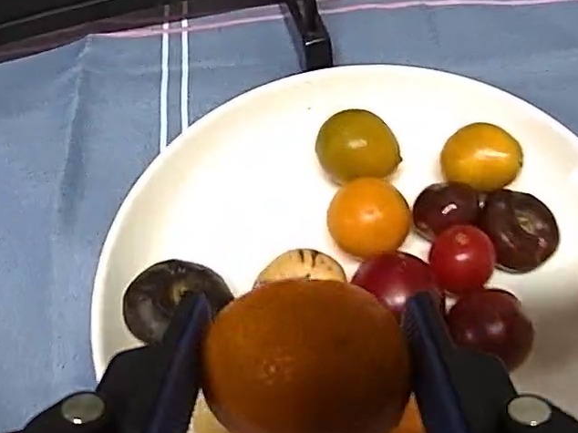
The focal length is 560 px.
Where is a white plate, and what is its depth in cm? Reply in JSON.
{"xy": [235, 192], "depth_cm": 27.5}
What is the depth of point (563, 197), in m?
0.265
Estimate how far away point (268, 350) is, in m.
0.096
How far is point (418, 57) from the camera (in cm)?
33.9
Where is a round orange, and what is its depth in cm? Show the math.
Location: (366, 209)
Edges: (340, 247), (397, 189)
Size in the image = sqrt((397 - 340)^2 + (247 - 189)^2) = 81 px
Physical size ≈ 3.6 cm
Depth = focal length * physical size / size in the image = 560 * 3.6 / 81 = 24.9 cm
